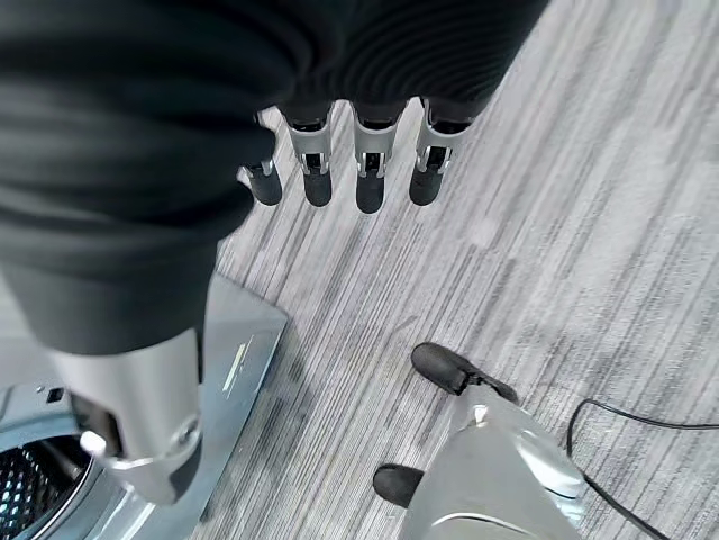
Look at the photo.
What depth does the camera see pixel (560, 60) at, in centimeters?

59.2 centimeters

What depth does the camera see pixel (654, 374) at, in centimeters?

53.4 centimeters

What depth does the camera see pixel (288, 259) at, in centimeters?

72.7 centimeters

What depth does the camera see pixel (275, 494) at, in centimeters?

70.7 centimeters

